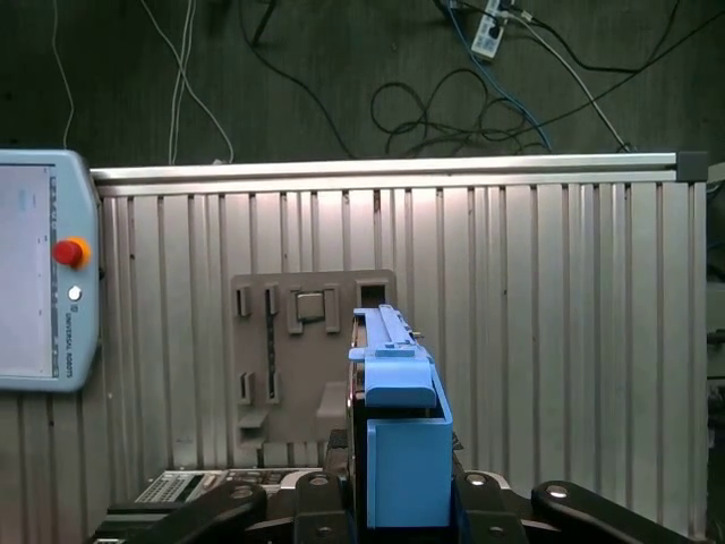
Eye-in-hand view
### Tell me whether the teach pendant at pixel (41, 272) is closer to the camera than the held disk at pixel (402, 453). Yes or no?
no

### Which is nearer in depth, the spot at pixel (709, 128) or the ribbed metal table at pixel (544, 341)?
the ribbed metal table at pixel (544, 341)

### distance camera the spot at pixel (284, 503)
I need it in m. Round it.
0.11 metres

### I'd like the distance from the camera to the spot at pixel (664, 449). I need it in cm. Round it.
57 centimetres

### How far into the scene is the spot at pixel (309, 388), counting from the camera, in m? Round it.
0.57 metres

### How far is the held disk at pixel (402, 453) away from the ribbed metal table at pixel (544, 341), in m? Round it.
0.52 metres

